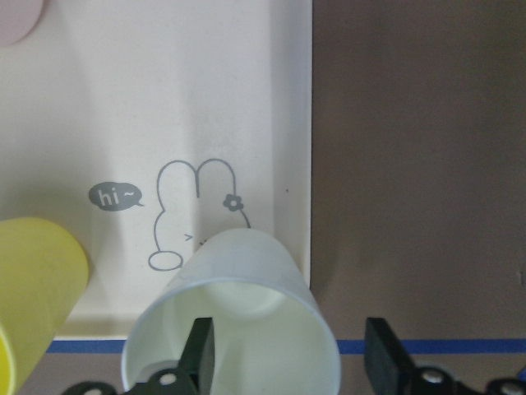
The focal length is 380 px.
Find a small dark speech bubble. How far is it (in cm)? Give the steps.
Pixel: (112, 197)
Edges: (89, 196), (141, 196)
Apparent size = 141 − 89 = 52 px
Real size ≈ 2.8 cm
Depth = focal length × real size / apparent size = 380 × 2.8 / 52 = 20.5 cm
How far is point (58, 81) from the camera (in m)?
0.19
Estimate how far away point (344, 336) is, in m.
0.23
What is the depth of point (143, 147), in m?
0.20
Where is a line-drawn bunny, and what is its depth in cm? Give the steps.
Pixel: (200, 201)
Edges: (158, 215), (244, 212)
Apparent size = √((244 − 158)² + (215 − 212)²) = 86 px
Real size ≈ 4.7 cm
Depth = focal length × real size / apparent size = 380 × 4.7 / 86 = 20.8 cm
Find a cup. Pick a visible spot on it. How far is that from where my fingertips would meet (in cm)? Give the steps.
Where the fingertips would meet: pixel (294, 335), depth ≈ 16.0 cm
Cup: pixel (242, 280), depth ≈ 12.7 cm
Forward = object depth − fingertip depth = 12.7 − 16.0 = -3.3 cm
Right of the fingertips ≈ -2.0 cm
Down from the fingertips ≈ -3.0 cm
Distance = √(forward² + right² + down²) = √((-3.3)² + (-2.0)² + (-3.0)²) = 4.9 cm
